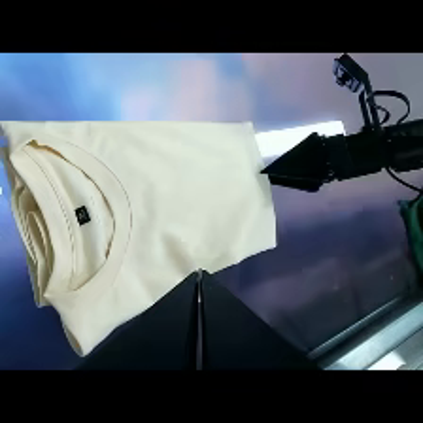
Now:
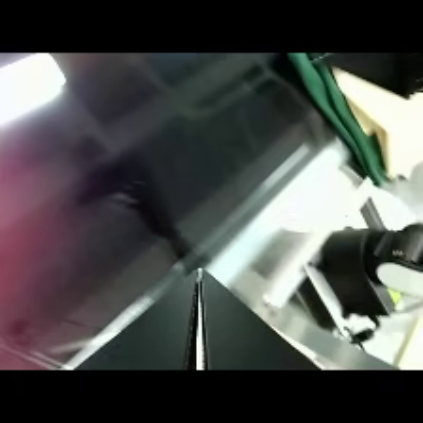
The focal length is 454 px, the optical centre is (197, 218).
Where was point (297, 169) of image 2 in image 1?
[389, 318]
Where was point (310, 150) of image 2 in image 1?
[403, 304]
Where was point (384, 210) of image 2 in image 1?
out of view
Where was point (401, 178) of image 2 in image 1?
out of view
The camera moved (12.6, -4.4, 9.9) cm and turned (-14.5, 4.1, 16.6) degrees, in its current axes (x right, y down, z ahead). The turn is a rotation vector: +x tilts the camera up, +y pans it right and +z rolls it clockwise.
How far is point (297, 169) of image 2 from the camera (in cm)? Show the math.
Match in image 1: (389, 318)
Lens distortion: small
Without the rotation = (389, 318) rotated by (14.5, -4.1, -16.6) degrees = (354, 150)
Disparity in x = 354 − 297 = 57 px
Pixels from centre = 354 − 197 = 157 px
Depth = (focal length × move right − pixels from centre × move ahead) ÷ disparity = (454 × 12.6 − 157 × 9.9) ÷ 57 = (5720.4 − 1554.3) ÷ 57 = 4166.1 ÷ 57 = 73.1 cm
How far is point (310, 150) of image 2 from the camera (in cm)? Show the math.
Match in image 1: (403, 304)
Lens distortion: small
Without the rotation = (403, 304) rotated by (14.5, -4.1, -16.6) degrees = (364, 133)
Disparity in x = 364 − 310 = 54 px
Pixels from centre = 364 − 197 = 167 px
Depth = (focal length × move right − pixels from centre × move ahead) ÷ disparity = (454 × 12.6 − 167 × 9.9) ÷ 54 = (5720.4 − 1653.3) ÷ 54 = 4067.1 ÷ 54 = 75.3 cm
